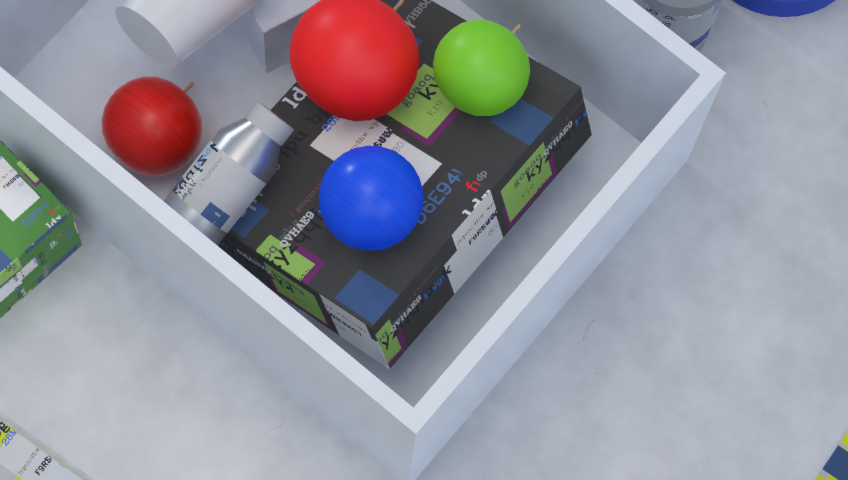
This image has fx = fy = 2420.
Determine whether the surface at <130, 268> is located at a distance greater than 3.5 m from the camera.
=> no
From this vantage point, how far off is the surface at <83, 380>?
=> 1.61 m
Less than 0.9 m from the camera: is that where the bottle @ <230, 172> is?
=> no
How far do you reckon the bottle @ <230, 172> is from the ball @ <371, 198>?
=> 0.10 m
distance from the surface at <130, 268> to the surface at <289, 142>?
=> 0.14 m
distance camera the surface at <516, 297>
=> 1.46 m
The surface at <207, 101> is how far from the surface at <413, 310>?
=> 0.24 m
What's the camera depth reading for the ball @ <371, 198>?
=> 1.48 m
